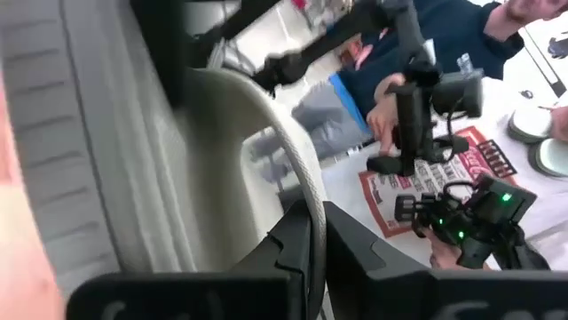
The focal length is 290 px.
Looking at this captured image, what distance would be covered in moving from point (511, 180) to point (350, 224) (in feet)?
2.81

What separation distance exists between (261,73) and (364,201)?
1.514 feet

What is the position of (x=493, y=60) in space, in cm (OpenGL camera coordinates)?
(84.7, 41.5, -115.9)

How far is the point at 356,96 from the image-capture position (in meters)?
1.30

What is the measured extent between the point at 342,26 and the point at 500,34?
0.87m

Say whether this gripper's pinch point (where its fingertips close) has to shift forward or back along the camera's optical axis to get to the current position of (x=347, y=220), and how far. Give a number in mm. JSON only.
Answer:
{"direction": "back", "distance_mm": 23}

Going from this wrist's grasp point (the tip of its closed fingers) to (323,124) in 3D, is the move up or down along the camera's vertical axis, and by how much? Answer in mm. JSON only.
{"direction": "up", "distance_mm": 200}

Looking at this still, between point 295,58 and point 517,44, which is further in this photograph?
point 517,44

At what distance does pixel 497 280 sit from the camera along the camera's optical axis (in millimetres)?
35

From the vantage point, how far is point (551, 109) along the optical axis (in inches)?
30.47

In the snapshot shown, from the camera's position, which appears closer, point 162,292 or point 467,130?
point 162,292

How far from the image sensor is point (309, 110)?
1.39m

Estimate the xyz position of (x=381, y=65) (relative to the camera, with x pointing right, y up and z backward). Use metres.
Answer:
(0.405, 0.415, -1.221)

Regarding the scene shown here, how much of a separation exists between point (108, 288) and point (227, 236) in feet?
0.39

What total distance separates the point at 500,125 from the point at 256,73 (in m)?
0.70

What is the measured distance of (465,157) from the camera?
78.6 centimetres

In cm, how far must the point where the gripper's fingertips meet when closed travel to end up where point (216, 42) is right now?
60.4

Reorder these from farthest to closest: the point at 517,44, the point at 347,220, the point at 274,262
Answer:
the point at 517,44 → the point at 347,220 → the point at 274,262

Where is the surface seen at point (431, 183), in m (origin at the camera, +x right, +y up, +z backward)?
(0.395, -0.057, -0.777)

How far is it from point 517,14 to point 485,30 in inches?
4.65

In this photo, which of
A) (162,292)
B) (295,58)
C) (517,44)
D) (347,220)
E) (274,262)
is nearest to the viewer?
(162,292)

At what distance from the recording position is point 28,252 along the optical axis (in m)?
0.27

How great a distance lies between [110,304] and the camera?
0.117 ft

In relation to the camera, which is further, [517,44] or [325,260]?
[517,44]

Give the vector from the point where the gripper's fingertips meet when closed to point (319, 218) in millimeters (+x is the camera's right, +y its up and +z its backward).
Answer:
(0, 2, 23)

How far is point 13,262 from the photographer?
262 millimetres

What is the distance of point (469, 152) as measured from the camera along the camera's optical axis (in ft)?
2.59
